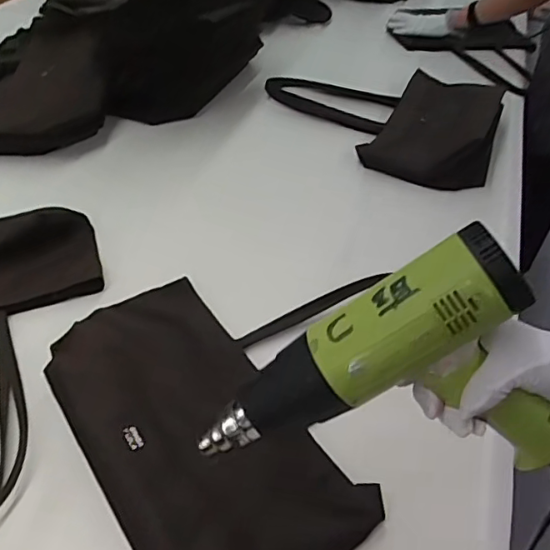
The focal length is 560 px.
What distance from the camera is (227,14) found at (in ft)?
3.39

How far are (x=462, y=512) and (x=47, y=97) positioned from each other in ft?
3.32

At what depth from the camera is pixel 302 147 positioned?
1.09 meters

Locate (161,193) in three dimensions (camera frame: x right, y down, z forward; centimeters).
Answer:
(-22.6, -16.1, 110.4)

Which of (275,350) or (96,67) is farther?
(96,67)

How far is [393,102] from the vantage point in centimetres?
116.4

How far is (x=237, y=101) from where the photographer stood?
117.5 centimetres

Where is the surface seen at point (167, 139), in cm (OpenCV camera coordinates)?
(-20.9, -26.3, 107.8)

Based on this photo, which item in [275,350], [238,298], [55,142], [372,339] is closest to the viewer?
[372,339]

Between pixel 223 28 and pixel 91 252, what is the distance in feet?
1.84

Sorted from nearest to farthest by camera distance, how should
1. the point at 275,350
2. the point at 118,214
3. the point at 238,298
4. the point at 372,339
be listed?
the point at 372,339 < the point at 275,350 < the point at 118,214 < the point at 238,298

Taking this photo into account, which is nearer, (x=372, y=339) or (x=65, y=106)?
(x=372, y=339)

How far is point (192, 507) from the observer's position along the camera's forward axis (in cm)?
53.2

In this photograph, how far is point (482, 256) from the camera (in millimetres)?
366

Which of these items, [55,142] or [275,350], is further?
[55,142]

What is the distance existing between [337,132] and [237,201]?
24.7 cm

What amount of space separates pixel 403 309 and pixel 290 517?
0.28 meters

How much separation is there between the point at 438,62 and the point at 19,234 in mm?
1072

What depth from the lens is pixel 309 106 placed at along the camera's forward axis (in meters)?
1.14

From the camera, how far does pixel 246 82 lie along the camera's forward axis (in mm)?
1226

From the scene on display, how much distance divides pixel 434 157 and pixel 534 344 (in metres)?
0.66

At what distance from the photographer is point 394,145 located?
1042mm

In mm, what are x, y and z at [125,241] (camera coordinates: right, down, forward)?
(-302, -68, 1124)
